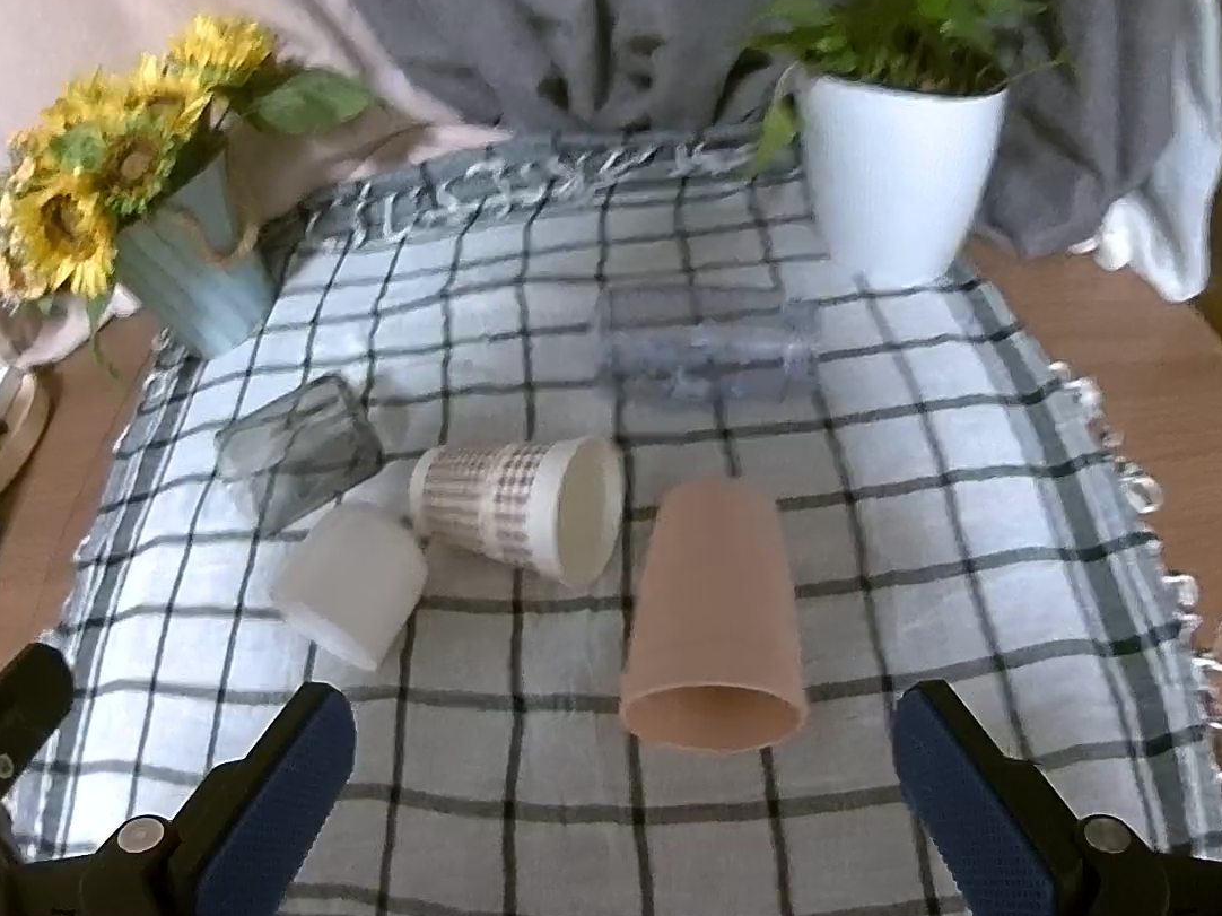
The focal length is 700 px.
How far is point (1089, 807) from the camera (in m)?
0.237
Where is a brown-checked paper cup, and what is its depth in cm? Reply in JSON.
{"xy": [517, 503], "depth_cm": 30.9}
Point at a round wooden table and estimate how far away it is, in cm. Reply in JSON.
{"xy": [1212, 508], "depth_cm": 31.2}
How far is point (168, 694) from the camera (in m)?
0.339
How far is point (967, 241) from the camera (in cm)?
47.9
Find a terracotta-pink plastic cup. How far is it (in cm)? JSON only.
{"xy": [715, 610], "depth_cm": 26.0}
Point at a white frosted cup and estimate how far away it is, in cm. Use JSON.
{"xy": [350, 582], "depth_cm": 30.4}
